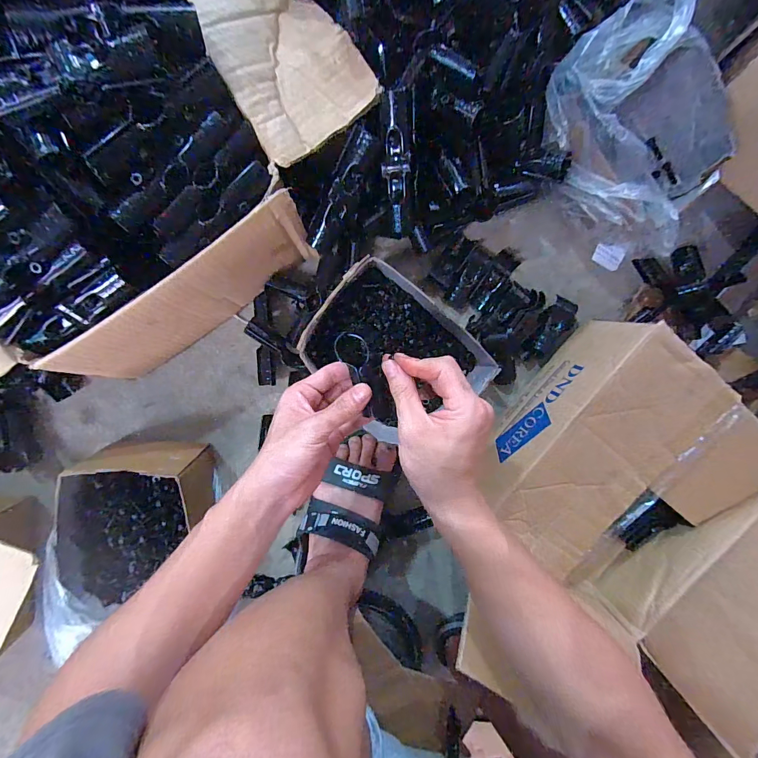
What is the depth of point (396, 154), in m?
0.392
